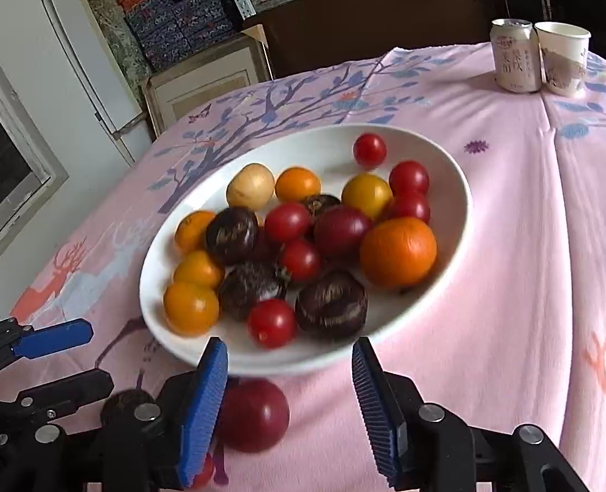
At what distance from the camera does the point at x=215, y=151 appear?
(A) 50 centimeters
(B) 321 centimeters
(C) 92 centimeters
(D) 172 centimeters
(A)
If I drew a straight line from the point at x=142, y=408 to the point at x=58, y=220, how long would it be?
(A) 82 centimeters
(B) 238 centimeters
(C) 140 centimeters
(C)
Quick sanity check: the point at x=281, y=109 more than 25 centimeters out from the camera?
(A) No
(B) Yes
(B)
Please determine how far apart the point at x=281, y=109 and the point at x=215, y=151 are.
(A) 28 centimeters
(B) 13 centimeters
(B)
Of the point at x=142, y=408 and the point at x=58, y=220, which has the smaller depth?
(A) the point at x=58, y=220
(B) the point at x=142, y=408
(B)
